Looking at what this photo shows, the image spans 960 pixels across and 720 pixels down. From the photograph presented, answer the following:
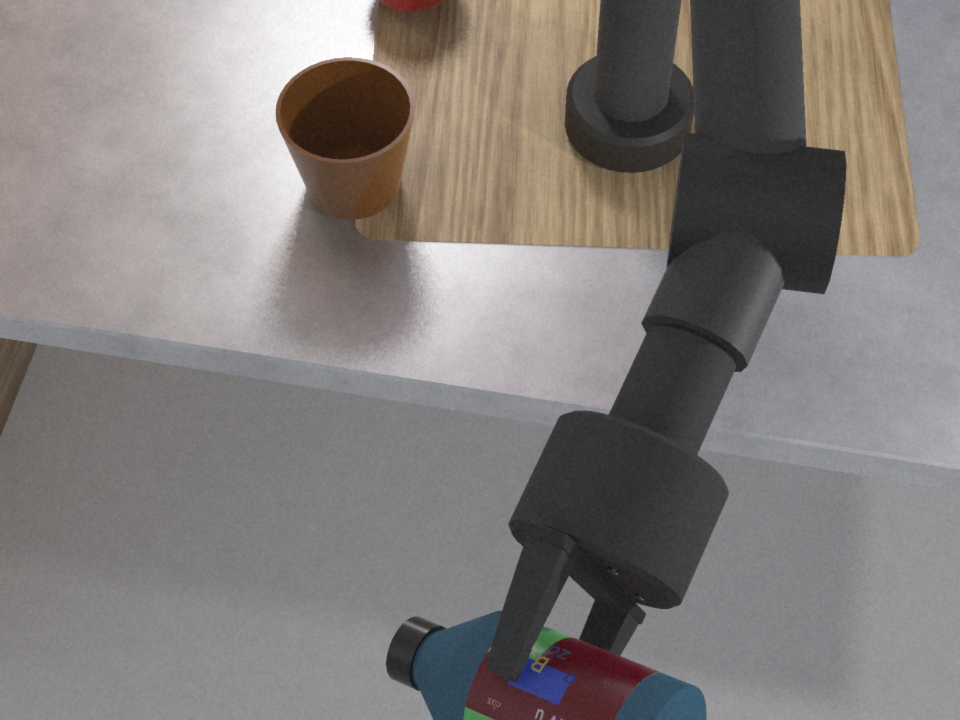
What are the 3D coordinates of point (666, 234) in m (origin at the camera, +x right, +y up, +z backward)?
(0.124, 0.083, -1.067)

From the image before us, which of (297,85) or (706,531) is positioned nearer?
(706,531)

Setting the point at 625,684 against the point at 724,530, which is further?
the point at 724,530

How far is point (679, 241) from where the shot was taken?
71.7 cm

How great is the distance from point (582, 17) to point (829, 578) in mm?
804

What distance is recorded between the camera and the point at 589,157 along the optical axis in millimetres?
1093

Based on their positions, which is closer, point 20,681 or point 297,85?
point 297,85

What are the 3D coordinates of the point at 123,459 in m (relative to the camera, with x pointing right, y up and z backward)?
(-0.405, -0.113, -1.822)

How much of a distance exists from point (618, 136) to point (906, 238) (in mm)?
203

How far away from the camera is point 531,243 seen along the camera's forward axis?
3.491 feet

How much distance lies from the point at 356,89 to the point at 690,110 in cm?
22.5

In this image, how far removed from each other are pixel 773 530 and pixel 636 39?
2.898 feet

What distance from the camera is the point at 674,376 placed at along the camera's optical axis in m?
0.696

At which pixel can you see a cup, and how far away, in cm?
[347, 127], 109.2 cm

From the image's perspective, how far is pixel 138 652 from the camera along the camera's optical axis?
1.697 metres

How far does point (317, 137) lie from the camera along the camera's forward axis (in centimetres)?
108.5

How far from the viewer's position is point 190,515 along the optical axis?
1783 mm

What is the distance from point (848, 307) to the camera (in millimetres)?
1036
